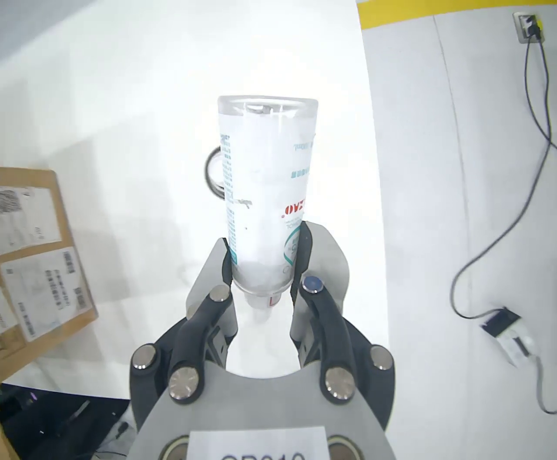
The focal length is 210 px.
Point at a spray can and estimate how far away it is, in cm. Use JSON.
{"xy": [267, 134], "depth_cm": 7.1}
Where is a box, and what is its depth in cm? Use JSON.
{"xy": [45, 296], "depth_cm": 25.4}
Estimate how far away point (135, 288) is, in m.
0.30
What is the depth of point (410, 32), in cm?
66.2
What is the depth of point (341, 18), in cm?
21.1
